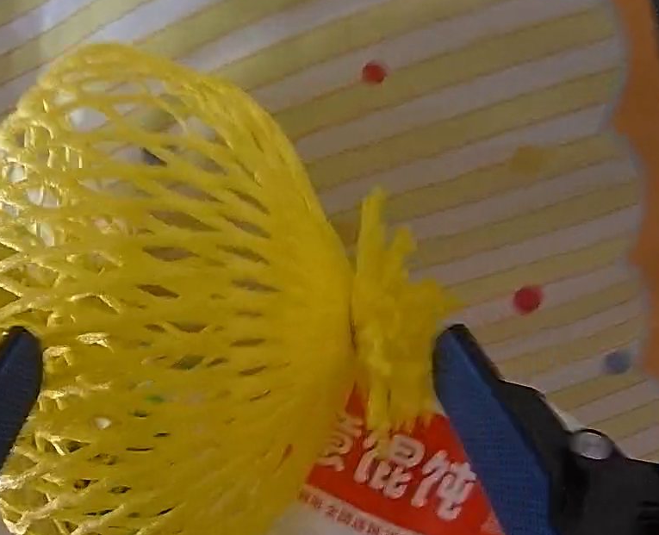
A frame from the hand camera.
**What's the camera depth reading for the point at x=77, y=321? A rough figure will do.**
11 cm

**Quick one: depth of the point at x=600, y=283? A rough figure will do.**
26 cm

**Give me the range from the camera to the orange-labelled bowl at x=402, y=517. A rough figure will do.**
16 cm

